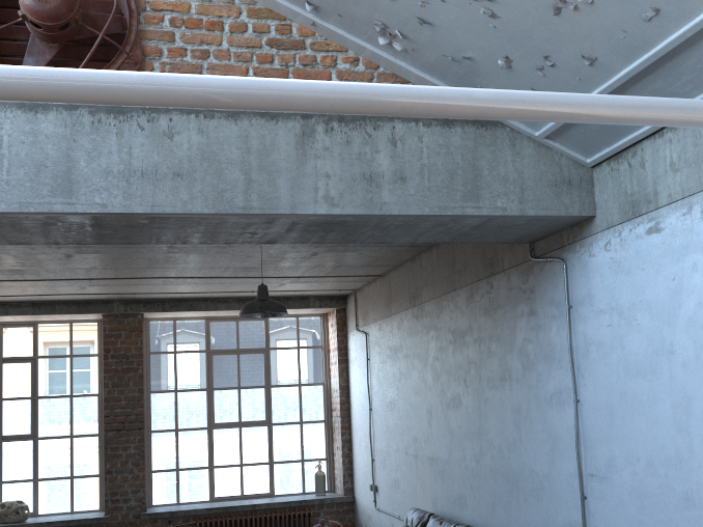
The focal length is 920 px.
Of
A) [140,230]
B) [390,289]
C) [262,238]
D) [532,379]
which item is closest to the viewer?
[140,230]

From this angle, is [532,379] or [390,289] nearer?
[532,379]

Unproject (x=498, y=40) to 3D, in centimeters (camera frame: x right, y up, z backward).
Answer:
(87, 132, -542)

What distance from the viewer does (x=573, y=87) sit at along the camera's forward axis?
18.2ft

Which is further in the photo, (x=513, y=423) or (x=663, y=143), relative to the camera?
(x=513, y=423)

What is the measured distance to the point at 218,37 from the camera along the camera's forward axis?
20.0 ft

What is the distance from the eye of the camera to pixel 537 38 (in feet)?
17.1

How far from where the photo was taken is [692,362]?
524 centimetres

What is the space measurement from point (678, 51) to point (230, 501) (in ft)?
36.7

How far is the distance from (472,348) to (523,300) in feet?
4.41

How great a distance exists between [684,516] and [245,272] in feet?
23.5

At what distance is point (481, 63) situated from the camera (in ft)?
18.9

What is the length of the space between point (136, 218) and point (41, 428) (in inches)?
361

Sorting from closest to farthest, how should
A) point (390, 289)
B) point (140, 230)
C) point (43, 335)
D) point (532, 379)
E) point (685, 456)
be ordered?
1. point (685, 456)
2. point (140, 230)
3. point (532, 379)
4. point (390, 289)
5. point (43, 335)

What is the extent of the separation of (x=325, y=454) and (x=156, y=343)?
319cm

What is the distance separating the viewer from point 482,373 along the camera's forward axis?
859cm

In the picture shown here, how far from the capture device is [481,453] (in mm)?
8641

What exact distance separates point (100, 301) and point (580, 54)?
9.91m

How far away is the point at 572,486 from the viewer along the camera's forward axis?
6763 millimetres

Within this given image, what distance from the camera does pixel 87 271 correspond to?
429 inches

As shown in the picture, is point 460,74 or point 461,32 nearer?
point 461,32

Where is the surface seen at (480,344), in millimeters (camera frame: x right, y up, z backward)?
(1224, -772, -8646)

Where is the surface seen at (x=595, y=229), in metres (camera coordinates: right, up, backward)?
(1.72, 0.24, -6.39)
